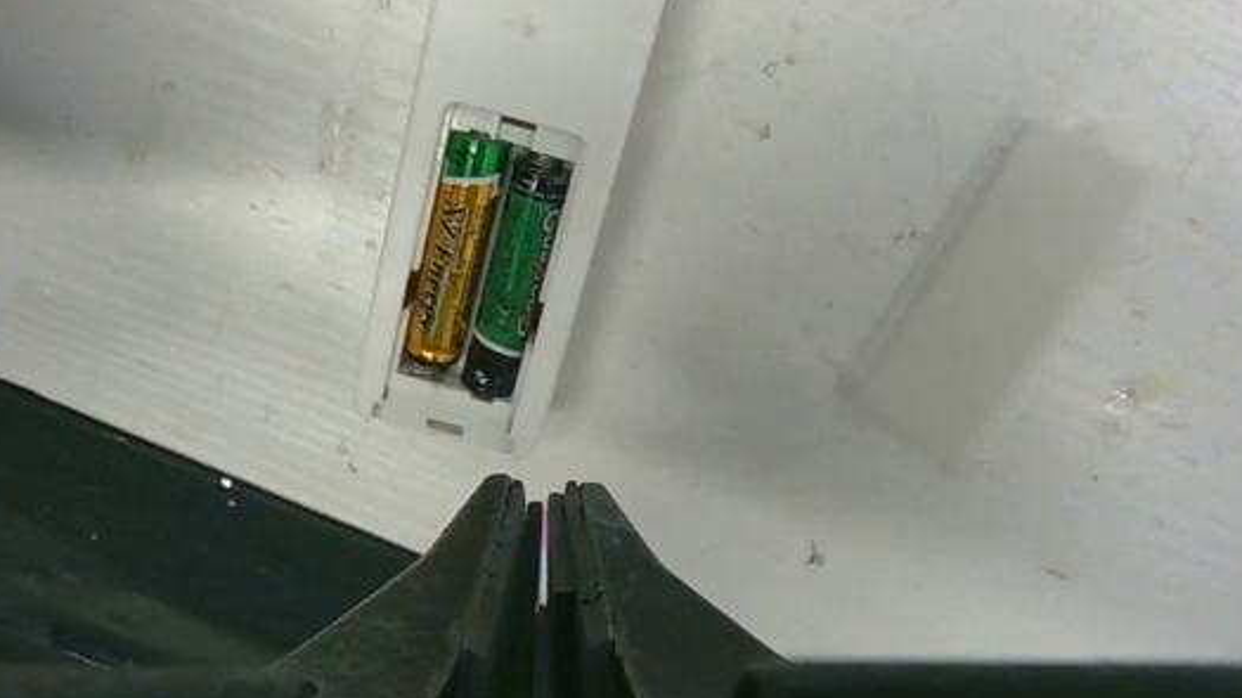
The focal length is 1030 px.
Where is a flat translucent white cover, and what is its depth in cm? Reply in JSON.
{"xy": [994, 285], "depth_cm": 19.1}
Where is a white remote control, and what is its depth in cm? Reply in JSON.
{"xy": [568, 15], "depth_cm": 15.8}
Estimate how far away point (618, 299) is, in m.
0.198
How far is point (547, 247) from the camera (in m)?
0.176
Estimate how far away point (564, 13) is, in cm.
15.8
